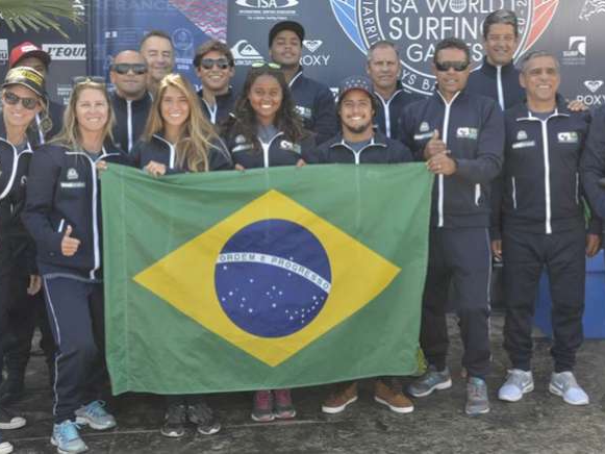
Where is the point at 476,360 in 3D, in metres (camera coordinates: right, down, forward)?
(0.95, 0.73, 4.34)

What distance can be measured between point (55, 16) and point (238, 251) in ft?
9.63

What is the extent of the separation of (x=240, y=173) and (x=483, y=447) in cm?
179

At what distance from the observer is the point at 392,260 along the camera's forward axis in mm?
4136

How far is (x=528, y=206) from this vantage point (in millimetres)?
4370

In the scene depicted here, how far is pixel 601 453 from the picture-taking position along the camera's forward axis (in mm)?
3696

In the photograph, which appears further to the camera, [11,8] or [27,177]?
[11,8]

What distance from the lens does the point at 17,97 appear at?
3909 mm

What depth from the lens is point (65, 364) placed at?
3.90 metres

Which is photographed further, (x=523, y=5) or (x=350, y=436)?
(x=523, y=5)

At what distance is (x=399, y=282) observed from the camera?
4.15m

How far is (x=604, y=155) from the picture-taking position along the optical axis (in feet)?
14.0

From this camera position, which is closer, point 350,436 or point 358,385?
point 350,436

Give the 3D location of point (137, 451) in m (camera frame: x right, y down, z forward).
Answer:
(-0.79, 1.08, 3.90)

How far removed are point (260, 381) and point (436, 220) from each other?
1.28m

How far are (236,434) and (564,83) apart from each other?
12.6 ft

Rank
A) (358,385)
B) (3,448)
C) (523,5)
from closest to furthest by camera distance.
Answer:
1. (3,448)
2. (358,385)
3. (523,5)

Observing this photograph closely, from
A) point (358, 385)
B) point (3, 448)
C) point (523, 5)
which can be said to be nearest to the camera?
point (3, 448)

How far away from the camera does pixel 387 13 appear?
607 cm

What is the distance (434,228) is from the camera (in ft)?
14.3

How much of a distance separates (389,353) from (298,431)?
0.62m

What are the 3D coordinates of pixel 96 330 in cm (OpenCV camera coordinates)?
(-106, 53, 416)

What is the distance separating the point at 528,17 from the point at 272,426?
12.4ft
